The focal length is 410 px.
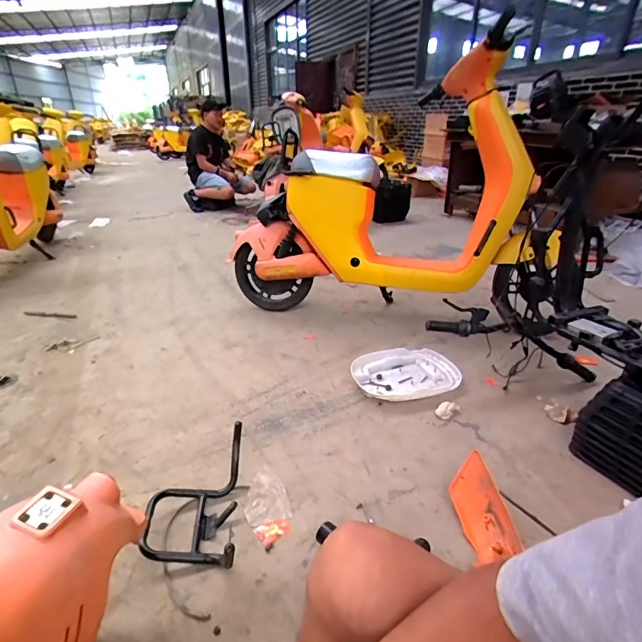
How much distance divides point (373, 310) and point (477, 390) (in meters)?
0.676

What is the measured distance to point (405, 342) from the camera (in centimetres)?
169.8

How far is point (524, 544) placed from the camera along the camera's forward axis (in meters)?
0.840

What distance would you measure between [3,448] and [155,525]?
568 mm

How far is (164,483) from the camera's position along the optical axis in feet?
3.295

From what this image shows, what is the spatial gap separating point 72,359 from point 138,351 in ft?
0.771

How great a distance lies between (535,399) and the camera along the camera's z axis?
4.230 ft

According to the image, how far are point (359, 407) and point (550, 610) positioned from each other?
984 millimetres

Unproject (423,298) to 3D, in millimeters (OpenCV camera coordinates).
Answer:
(472, -105, 1890)

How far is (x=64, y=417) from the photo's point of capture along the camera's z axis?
1259mm

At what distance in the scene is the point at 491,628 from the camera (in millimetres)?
299

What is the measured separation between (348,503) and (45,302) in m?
1.855

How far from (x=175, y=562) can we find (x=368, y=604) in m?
0.622

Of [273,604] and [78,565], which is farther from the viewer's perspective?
[273,604]

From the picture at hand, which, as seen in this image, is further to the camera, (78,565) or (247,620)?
(247,620)

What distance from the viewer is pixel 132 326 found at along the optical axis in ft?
5.825

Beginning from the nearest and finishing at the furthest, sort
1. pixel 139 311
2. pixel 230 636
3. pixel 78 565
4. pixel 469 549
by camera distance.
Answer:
1. pixel 78 565
2. pixel 230 636
3. pixel 469 549
4. pixel 139 311

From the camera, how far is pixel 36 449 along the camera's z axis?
1139 millimetres

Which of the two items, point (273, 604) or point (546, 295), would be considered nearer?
point (273, 604)

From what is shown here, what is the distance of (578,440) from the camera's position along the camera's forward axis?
3.484ft

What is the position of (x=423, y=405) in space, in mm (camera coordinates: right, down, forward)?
(317, 260, 1270)

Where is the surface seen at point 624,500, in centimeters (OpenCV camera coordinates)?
(69.6, 41.1, 94.2)

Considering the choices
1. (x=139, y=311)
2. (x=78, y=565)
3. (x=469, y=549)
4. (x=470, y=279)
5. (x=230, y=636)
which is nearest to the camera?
(x=78, y=565)
